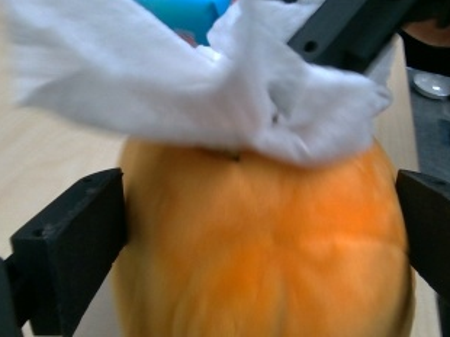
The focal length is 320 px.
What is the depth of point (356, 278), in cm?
6.6
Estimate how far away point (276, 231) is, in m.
0.067
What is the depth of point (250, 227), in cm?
6.8
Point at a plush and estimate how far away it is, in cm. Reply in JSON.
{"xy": [264, 253], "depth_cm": 6.6}
